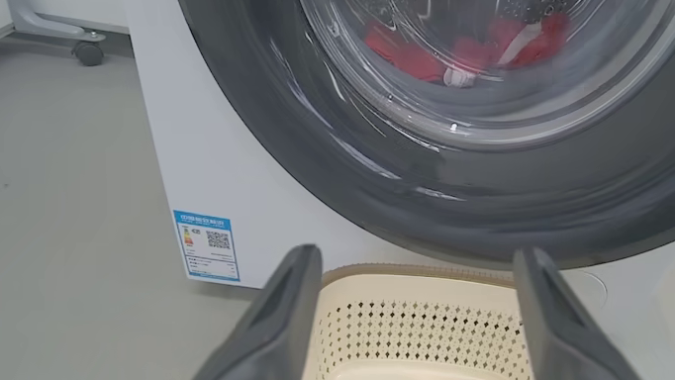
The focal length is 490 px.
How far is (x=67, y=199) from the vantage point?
797 mm

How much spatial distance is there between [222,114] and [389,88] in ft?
0.536

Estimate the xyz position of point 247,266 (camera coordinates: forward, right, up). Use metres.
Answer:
(0.606, -0.103, -0.093)

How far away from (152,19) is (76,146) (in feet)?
1.801

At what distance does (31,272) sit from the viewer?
0.681m

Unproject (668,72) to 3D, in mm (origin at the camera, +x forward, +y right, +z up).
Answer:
(332, 253, 90)

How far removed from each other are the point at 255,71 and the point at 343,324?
275 millimetres

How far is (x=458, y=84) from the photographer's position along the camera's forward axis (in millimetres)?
439

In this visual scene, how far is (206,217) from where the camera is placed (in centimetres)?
57.0

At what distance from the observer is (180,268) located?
68.8 centimetres

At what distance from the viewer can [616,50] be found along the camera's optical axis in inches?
14.54

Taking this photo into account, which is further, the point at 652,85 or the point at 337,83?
the point at 337,83

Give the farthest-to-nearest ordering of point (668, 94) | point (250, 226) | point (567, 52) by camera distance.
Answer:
point (250, 226) > point (567, 52) > point (668, 94)

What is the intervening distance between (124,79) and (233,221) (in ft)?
2.212

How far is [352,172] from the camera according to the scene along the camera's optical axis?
43.9 cm

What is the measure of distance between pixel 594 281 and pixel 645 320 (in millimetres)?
193

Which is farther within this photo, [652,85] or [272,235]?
[272,235]

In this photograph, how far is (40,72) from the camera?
111.3 centimetres

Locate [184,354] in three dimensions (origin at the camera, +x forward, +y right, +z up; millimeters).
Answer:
(582, -168, -186)

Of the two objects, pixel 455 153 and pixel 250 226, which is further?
pixel 250 226

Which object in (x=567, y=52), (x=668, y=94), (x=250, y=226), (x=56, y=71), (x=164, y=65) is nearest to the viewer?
(x=668, y=94)

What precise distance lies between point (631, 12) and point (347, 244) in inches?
14.25

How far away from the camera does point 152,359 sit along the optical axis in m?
0.576
